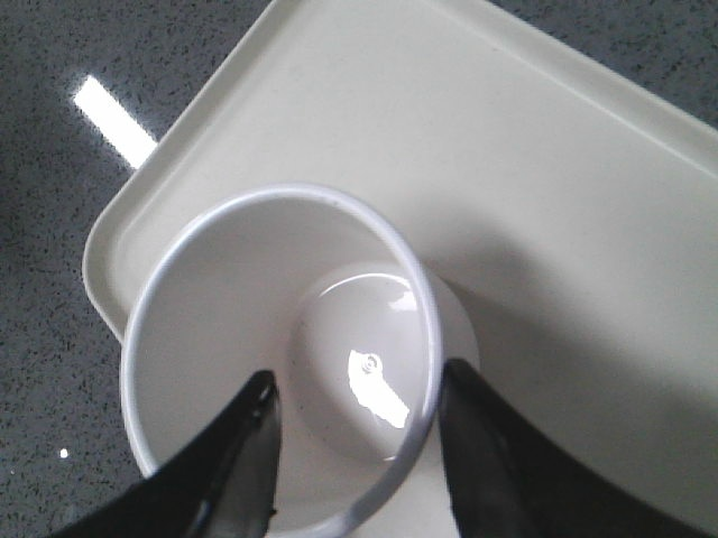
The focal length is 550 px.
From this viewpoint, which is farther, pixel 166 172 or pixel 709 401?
pixel 166 172

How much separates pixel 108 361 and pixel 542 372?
0.209 metres

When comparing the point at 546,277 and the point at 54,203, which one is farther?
the point at 54,203

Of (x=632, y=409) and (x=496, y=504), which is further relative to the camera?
(x=632, y=409)

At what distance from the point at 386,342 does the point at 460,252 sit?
0.155ft

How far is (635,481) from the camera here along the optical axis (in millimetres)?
184

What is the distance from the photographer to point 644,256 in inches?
7.81

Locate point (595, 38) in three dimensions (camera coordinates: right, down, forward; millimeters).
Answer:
(96, -87, 223)

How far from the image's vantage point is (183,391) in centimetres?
17.6

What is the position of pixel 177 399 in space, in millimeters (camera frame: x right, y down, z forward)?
(-55, 45, 173)

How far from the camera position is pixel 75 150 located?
322 mm

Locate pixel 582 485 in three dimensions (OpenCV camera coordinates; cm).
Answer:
(2.9, 2.9, 7.1)

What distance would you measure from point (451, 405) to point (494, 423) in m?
0.017

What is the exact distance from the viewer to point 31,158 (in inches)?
13.18

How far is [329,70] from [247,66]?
4.4cm

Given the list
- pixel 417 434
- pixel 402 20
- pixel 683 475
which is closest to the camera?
pixel 417 434

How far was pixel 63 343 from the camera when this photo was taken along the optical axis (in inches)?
11.56

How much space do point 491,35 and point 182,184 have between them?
0.545 ft

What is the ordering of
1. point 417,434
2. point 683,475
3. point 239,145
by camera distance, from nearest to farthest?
1. point 417,434
2. point 683,475
3. point 239,145

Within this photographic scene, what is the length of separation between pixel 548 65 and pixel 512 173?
4.5cm

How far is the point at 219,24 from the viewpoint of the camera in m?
0.303

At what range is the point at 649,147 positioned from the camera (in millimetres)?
205

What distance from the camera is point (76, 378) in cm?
28.6
